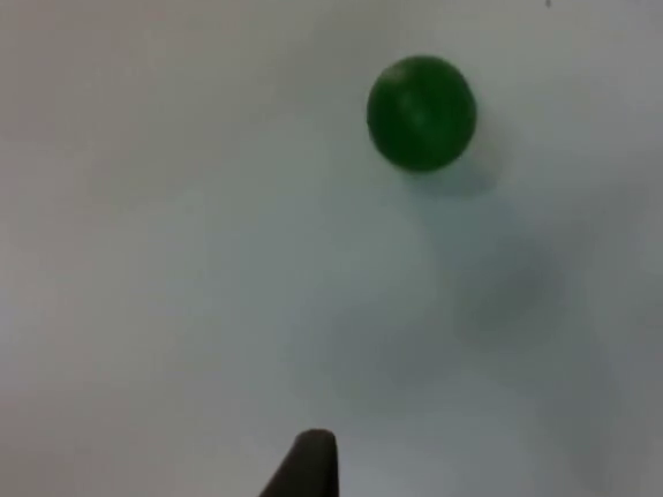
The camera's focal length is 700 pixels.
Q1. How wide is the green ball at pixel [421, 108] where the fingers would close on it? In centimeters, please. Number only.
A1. 4.3

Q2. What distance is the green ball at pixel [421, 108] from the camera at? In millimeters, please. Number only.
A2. 262

